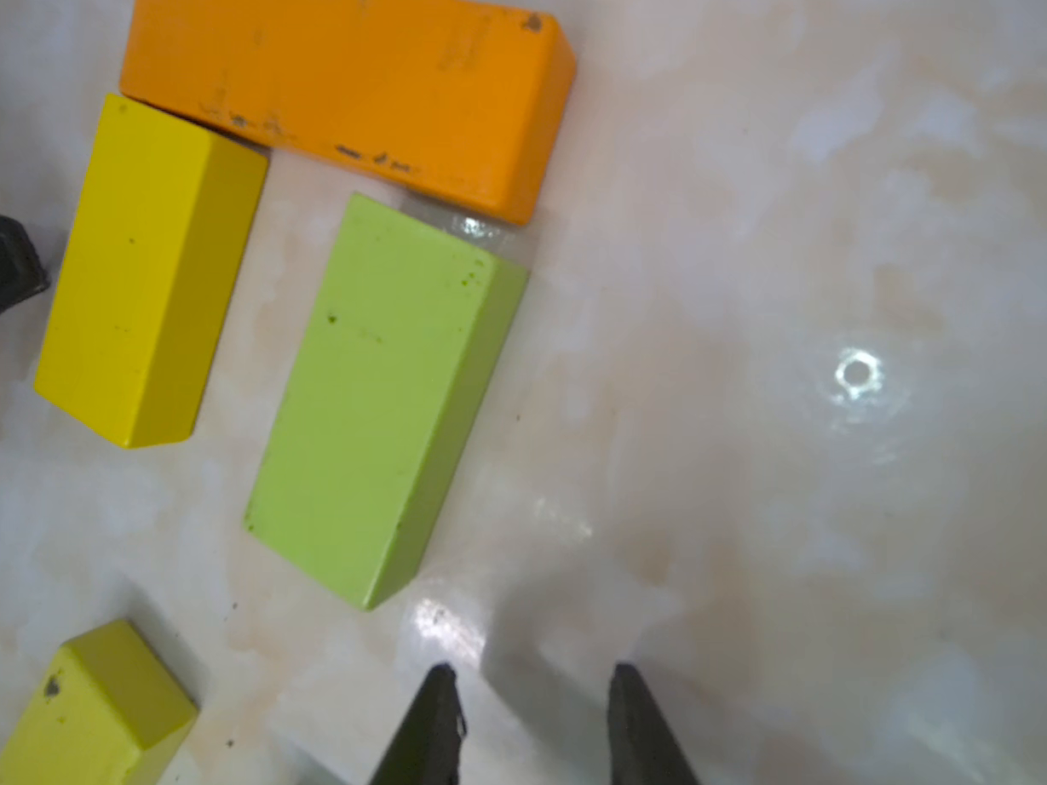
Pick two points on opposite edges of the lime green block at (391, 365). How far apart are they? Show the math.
Physical size ≈ 5.9 cm
Edge pixels: (312, 576), (441, 233)
Apparent size = sqrt((441 - 312)^2 + (576 - 233)^2) = 366 px
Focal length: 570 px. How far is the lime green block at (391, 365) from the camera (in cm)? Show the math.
Depth = focal length * physical size / apparent size = 570 * 5.9 / 366 = 9.2 cm
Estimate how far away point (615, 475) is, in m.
0.097
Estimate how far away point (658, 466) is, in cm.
9.5
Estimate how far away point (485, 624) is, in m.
0.105
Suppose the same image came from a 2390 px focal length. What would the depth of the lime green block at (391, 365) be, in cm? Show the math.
Depth = focal length * physical size / apparent size = 2390 * 5.9 / 366 = 38.5 cm
